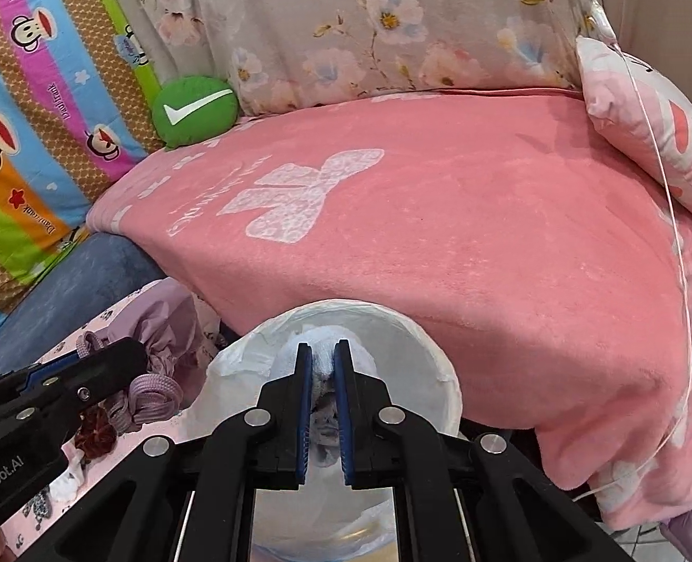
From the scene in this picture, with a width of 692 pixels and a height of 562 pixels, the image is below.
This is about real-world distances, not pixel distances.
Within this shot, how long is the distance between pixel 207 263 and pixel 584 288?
19.76 inches

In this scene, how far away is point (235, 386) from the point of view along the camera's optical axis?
31.2 centimetres

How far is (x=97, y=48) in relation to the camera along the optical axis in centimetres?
68.5

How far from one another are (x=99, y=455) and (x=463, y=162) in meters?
0.627

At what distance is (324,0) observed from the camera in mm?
637

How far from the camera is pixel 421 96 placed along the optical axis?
743 mm

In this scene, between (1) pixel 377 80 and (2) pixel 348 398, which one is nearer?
(2) pixel 348 398

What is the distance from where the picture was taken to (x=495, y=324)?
265 mm

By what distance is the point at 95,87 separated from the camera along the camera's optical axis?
0.749 metres

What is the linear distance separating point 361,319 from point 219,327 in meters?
0.399

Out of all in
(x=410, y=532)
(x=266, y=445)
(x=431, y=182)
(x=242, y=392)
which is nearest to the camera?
(x=410, y=532)

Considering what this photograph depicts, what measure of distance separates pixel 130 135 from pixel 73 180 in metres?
0.291

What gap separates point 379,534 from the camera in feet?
0.577

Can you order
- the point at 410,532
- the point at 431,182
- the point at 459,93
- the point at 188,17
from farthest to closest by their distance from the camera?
the point at 188,17 → the point at 459,93 → the point at 431,182 → the point at 410,532

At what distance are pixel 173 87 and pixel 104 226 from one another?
637 millimetres

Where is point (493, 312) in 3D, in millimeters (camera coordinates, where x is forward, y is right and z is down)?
(269, 132, 28)

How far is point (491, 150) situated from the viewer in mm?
452

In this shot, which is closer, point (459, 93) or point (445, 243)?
point (445, 243)

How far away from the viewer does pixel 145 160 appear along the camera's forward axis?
103.0 centimetres

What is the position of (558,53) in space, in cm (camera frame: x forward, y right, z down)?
(49.8, 51.1, -52.3)

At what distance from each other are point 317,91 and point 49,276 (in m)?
1.109

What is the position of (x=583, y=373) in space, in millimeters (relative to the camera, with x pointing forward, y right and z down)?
(224, 212, 81)

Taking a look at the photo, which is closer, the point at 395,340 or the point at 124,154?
the point at 395,340
